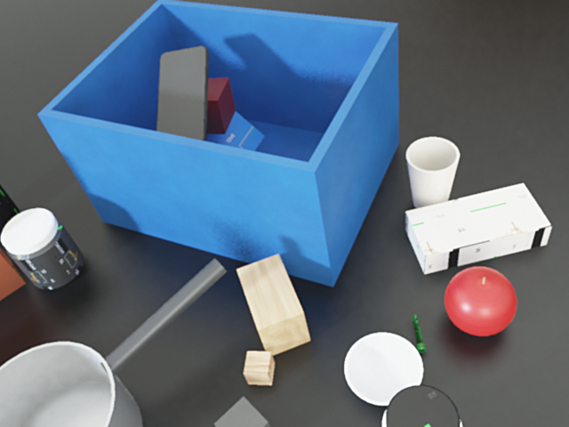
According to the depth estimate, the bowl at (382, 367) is 68 centimeters from the camera.
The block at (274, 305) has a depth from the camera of 68 centimeters.
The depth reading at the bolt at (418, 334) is 69 centimeters.
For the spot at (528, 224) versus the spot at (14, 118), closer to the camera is the spot at (528, 224).
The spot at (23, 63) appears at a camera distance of 130 centimeters.
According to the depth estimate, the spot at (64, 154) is 81 centimeters from the camera.
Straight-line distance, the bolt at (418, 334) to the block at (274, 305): 18 centimeters.
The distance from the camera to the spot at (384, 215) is 84 centimeters.
